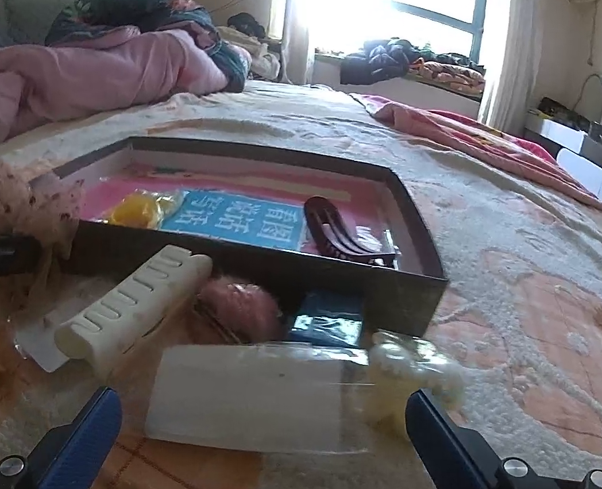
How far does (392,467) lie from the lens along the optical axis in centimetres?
10.8

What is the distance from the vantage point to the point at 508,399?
0.148 meters

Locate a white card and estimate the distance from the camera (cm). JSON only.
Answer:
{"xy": [254, 399], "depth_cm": 10.9}

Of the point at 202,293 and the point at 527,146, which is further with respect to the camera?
the point at 527,146

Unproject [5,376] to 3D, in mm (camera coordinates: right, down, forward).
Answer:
(-136, 56, 111)

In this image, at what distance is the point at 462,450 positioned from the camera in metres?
0.072

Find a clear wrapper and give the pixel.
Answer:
(137, 210)

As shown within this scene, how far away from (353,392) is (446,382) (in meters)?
0.037

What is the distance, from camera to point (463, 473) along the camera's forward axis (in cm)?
6.6

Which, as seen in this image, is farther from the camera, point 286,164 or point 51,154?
point 51,154

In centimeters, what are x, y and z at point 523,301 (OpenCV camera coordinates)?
(18.1, 3.8, 24.2)

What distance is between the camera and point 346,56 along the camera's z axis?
258.4 centimetres

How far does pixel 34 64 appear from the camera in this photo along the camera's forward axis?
1.809 ft

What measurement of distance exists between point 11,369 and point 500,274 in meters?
0.352

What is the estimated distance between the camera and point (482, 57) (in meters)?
2.594

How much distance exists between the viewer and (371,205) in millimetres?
357

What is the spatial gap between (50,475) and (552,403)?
8.86 inches

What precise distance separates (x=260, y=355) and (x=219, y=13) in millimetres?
3127

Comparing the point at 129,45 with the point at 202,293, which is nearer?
the point at 202,293
